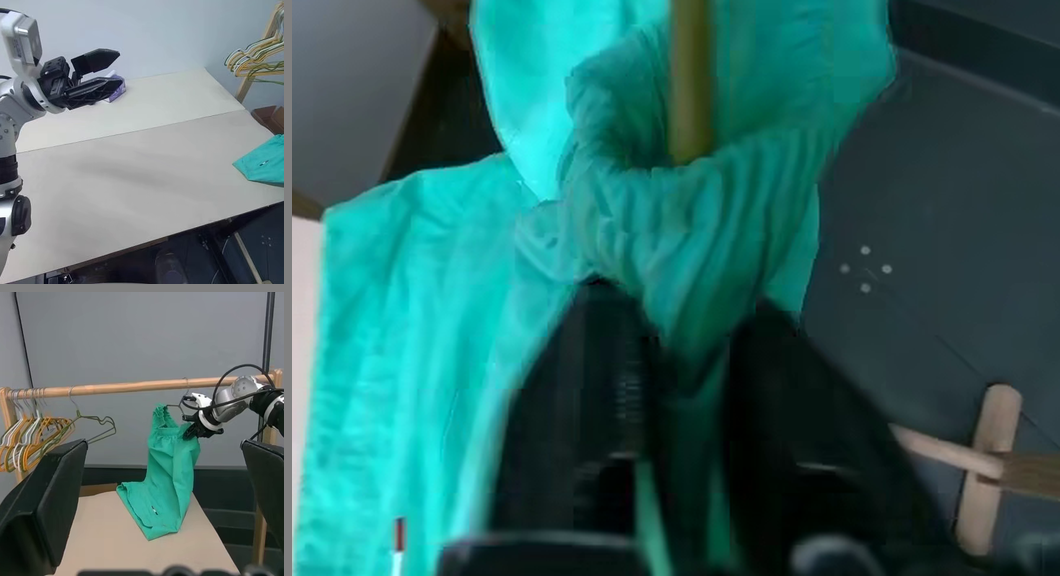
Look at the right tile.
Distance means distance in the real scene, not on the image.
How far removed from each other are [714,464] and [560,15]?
11.7 centimetres

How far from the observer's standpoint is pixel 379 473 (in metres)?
0.23

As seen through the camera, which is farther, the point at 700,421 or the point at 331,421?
the point at 331,421

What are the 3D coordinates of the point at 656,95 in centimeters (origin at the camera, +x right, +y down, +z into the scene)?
(-0.3, -2.9, 9.4)

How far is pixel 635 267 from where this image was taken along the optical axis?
7.6 cm

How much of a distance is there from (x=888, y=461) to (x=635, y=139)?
0.05 metres

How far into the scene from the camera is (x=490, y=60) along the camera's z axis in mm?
153

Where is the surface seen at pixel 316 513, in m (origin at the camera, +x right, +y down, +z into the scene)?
(-0.134, 0.085, 0.232)

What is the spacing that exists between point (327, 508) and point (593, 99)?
21.5cm

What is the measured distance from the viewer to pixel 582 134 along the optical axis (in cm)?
8.8

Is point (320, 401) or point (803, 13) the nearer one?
point (803, 13)

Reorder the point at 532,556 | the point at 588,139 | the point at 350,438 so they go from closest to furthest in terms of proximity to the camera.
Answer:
the point at 532,556 → the point at 588,139 → the point at 350,438

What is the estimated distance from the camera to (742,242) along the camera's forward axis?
0.07 meters

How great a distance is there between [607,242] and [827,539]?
0.130 feet

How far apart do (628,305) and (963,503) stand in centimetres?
88.5

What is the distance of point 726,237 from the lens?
0.242 ft

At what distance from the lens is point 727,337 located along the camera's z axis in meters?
0.08

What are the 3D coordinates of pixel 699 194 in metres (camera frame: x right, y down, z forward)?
(0.003, -0.011, 0.073)

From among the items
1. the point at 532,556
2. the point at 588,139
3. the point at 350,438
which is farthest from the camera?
the point at 350,438

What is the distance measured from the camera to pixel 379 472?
23.2 centimetres

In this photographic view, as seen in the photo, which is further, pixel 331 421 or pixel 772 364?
pixel 331 421

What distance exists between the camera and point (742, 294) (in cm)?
7.6
